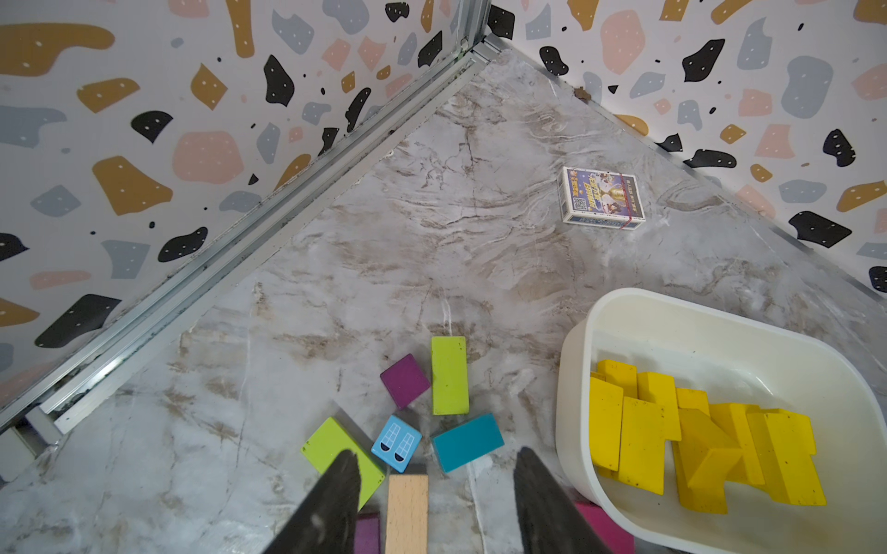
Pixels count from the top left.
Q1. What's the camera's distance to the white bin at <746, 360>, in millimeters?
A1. about 287 mm

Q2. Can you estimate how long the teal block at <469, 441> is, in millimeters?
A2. about 49 mm

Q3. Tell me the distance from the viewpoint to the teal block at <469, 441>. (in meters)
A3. about 0.230 m

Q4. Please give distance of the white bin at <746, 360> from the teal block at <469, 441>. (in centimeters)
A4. about 27.1 cm

